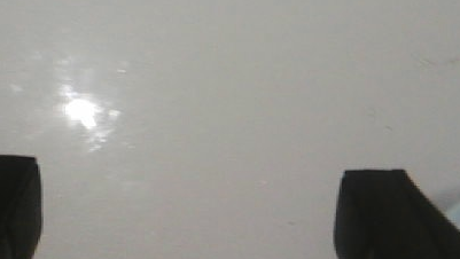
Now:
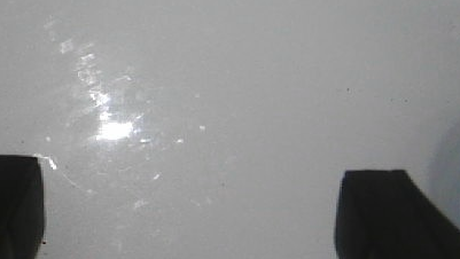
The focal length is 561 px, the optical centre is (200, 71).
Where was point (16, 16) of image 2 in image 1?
out of view
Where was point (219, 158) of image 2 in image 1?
out of view
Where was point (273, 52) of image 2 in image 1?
[189, 197]
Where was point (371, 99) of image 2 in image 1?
[292, 224]
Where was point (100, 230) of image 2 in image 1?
out of view
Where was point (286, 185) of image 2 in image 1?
out of view
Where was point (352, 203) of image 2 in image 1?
on the gripper
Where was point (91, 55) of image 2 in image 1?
out of view
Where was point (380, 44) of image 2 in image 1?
[289, 153]
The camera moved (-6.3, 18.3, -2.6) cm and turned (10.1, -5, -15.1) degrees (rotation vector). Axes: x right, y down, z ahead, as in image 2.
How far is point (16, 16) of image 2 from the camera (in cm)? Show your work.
Match in image 1: out of view, so can't triangulate
Depth: about 43.3 cm
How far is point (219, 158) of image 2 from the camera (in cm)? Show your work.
Match in image 1: out of view, so can't triangulate
Depth: about 37.6 cm
